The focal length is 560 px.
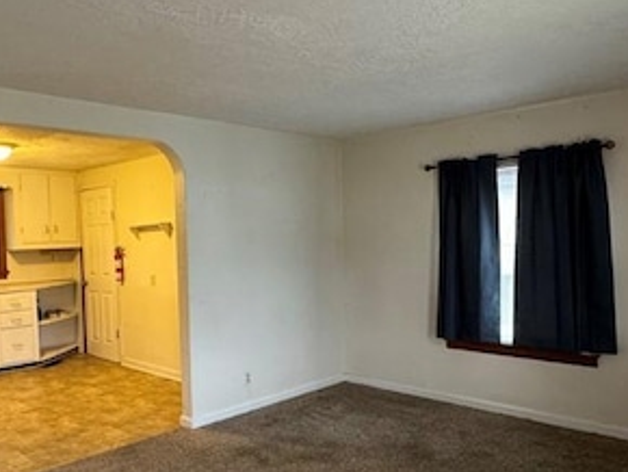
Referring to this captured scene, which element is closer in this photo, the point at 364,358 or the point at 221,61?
the point at 221,61

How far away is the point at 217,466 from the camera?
3.33 meters

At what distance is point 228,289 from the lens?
14.3 feet

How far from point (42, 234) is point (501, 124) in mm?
5041

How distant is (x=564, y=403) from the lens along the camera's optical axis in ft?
13.9

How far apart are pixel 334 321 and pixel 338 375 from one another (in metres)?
0.54

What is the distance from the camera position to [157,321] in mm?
5696

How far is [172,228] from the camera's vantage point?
548 centimetres

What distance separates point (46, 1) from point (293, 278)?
330 cm

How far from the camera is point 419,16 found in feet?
8.06

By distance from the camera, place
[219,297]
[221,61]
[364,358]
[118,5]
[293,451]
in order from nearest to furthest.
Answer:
[118,5]
[221,61]
[293,451]
[219,297]
[364,358]

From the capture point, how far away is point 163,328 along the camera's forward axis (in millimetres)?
5615

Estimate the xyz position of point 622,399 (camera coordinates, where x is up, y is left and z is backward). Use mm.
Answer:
(-1129, -2045, -4024)

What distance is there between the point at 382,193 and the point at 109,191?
3.13 metres

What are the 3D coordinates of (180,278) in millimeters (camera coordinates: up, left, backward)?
(-332, 1043, -4118)

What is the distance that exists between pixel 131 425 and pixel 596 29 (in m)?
3.84

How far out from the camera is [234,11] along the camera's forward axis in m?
2.26

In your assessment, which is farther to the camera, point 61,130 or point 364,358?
point 364,358

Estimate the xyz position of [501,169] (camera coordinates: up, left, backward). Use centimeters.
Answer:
(49, -140, -458)

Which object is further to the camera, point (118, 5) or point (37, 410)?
point (37, 410)

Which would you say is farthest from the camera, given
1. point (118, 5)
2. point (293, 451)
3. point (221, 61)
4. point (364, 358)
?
point (364, 358)

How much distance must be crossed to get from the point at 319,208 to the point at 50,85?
8.97 feet

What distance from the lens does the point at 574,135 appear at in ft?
13.8
